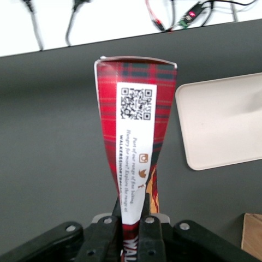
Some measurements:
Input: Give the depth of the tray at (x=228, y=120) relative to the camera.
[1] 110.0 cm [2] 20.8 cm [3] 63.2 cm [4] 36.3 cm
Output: [3] 63.2 cm
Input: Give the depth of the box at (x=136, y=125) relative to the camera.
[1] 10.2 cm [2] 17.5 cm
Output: [1] 10.2 cm
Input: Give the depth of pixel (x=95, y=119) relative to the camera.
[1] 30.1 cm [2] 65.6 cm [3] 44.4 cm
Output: [2] 65.6 cm
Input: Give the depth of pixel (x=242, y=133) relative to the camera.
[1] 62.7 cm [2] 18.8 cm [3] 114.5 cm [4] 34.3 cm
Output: [1] 62.7 cm
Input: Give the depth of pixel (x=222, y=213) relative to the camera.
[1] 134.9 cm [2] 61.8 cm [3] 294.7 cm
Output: [2] 61.8 cm
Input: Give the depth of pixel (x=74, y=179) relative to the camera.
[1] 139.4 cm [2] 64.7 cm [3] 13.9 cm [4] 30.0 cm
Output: [2] 64.7 cm
